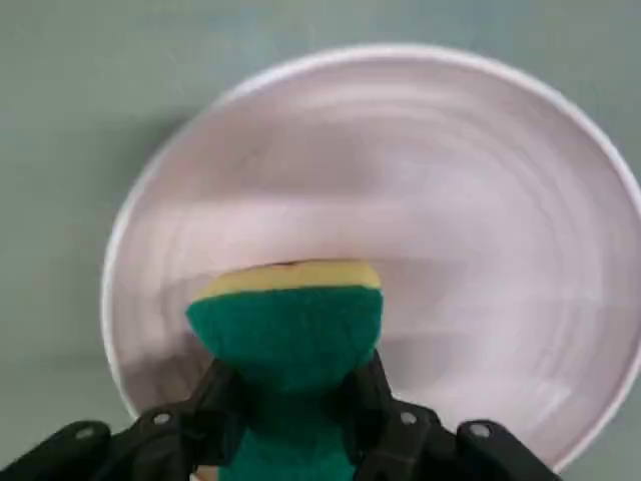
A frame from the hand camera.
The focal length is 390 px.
<question>Depth-wise, which is further back, the spot at pixel (308, 250) or the sponge @ (287, 331)? Answer in JSON.</question>
<answer>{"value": "spot at pixel (308, 250)"}</answer>
<question>How far is it from the sponge @ (287, 331) over to the spot at pixel (308, 250) in meters? Answer in JSON.</question>
<answer>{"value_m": 0.039}</answer>
<question>Which has the larger distance to the camera, the spot at pixel (455, 323) or the spot at pixel (383, 83)? Answer in JSON.</question>
<answer>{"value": "spot at pixel (455, 323)"}</answer>
<question>how far away is the spot at pixel (76, 434) from the camera in this shot
(in meters) Answer in JSON.</question>
<answer>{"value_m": 0.091}</answer>
<question>Of the spot at pixel (581, 21) and the spot at pixel (99, 276), which one is farther from the camera? Answer in JSON.</question>
<answer>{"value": "spot at pixel (99, 276)"}</answer>
<question>What's the camera's distance to the spot at pixel (270, 18) in meters? Answer in JSON.</question>
<answer>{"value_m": 0.130}</answer>
